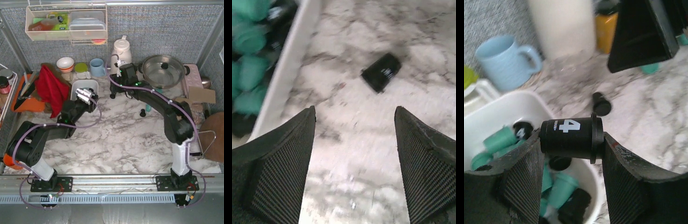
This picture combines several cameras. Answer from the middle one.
Query: What is the depth gap between the gripper fingertips and the black pod @ (381, 72), along the approach direction only?
Result: 90 mm
Query: What lateral offset separates the black pod @ (381, 72) from the gripper's fingertips?
Result: Right: 31 mm
